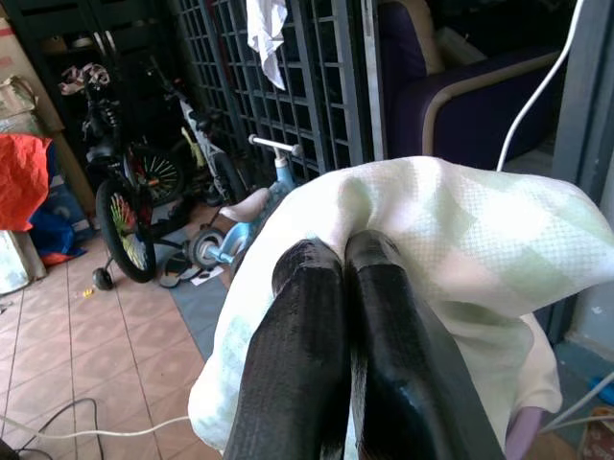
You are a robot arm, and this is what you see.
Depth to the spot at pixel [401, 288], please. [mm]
68 mm
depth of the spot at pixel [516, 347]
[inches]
4.3 in
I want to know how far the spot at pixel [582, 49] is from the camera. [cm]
64.8 cm
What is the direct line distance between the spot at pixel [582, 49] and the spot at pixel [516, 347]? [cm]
75.0 cm
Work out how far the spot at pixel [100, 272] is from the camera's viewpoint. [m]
1.532 m
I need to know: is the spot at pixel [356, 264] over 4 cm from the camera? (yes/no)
yes
